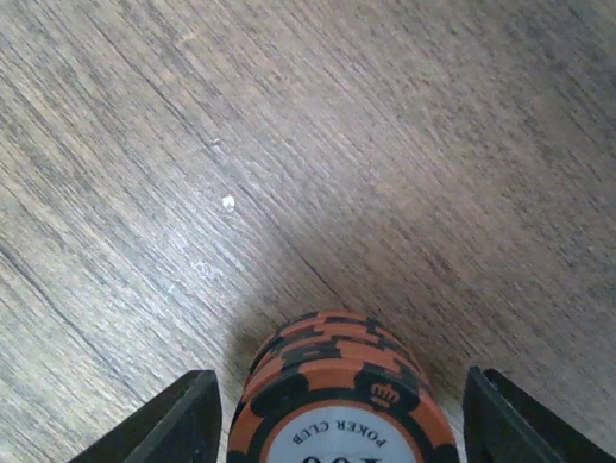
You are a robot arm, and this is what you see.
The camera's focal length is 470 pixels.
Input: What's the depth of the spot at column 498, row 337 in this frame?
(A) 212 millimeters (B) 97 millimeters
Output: (B)
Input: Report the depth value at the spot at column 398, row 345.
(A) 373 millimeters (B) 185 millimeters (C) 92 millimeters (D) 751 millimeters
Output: (C)
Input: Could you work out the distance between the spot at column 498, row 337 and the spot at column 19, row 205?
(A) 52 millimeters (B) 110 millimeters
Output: (B)
